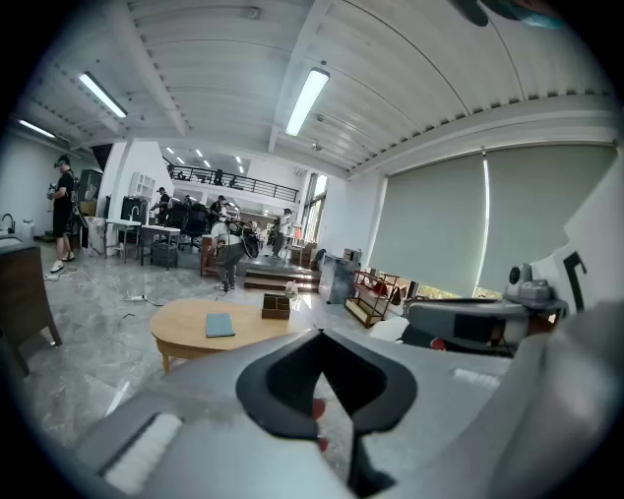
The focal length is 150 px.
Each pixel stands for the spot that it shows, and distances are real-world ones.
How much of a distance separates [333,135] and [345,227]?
184.2 centimetres

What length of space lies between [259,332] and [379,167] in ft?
9.97

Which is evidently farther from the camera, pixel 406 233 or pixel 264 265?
pixel 264 265

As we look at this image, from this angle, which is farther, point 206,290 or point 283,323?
point 206,290

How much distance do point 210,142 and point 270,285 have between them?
3087 mm

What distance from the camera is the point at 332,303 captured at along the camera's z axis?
2.45 meters

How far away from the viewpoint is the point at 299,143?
251.3 centimetres

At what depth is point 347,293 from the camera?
2.49 m

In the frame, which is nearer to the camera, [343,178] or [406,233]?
[406,233]

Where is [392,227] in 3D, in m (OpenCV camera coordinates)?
(1.315, -0.363, 2.251)

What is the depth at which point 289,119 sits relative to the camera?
1.57m

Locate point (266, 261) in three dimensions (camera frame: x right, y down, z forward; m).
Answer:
(-1.120, 0.287, 3.550)

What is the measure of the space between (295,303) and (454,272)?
219.5 centimetres

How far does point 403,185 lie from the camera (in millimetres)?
2127

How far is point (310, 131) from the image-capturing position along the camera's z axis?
6.997ft

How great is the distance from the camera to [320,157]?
297.1 centimetres

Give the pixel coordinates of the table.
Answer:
(185, 333)

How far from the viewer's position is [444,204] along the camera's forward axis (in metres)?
1.50
